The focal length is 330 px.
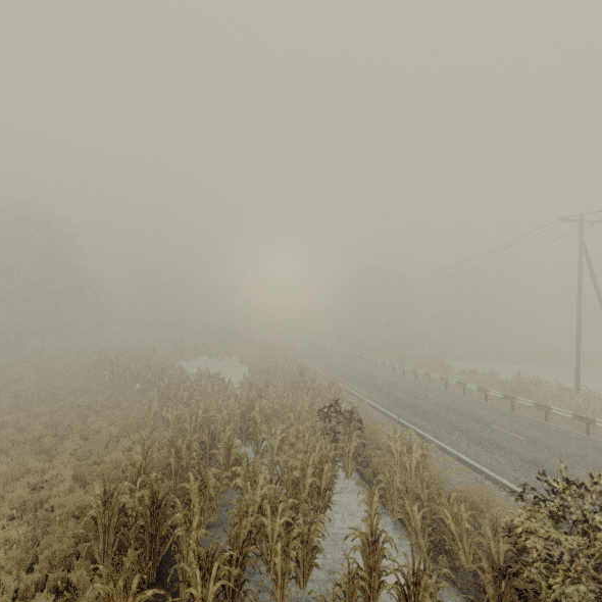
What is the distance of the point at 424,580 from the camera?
4865mm

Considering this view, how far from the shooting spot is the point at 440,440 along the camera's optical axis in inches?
528

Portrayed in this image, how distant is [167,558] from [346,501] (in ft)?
16.3

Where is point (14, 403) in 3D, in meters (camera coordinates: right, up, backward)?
(-15.43, -5.58, -16.98)

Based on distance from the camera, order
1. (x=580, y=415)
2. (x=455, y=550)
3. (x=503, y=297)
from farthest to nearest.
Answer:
(x=503, y=297)
(x=580, y=415)
(x=455, y=550)

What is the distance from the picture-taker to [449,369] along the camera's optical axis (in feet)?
97.6

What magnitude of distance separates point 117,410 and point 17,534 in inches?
350

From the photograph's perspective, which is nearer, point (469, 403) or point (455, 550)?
point (455, 550)

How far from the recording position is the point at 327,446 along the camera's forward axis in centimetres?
975

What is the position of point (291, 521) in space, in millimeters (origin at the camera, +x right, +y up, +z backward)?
(-192, -4320, -6214)

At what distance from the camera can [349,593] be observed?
544 centimetres

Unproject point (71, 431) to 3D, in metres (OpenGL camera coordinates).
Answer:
(-9.10, -5.21, -12.55)

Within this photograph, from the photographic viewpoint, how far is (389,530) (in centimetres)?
815

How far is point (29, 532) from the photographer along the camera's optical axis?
7.10 metres

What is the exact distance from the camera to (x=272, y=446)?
1081 centimetres

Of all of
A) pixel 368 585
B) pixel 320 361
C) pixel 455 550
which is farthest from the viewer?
pixel 320 361

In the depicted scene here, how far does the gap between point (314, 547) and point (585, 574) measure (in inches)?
169

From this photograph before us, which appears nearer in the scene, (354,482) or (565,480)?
(565,480)

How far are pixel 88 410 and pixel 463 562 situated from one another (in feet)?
53.8
